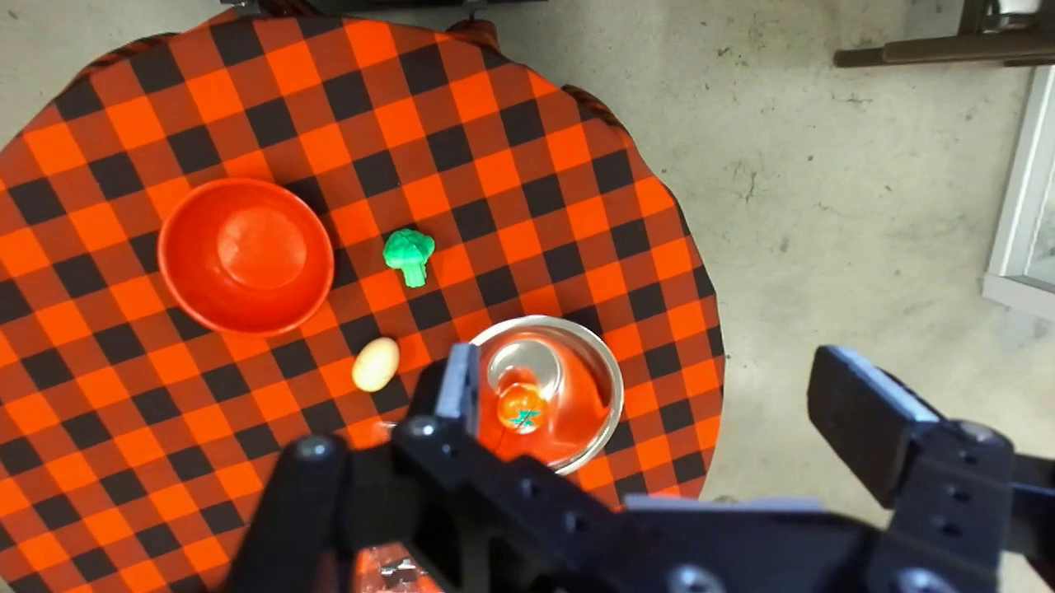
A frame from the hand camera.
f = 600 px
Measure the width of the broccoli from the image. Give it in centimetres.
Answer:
4.9 cm
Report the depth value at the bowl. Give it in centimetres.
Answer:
63.7 cm
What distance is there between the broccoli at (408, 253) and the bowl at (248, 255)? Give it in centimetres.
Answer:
17.8 cm
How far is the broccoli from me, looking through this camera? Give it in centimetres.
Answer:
60.2 cm
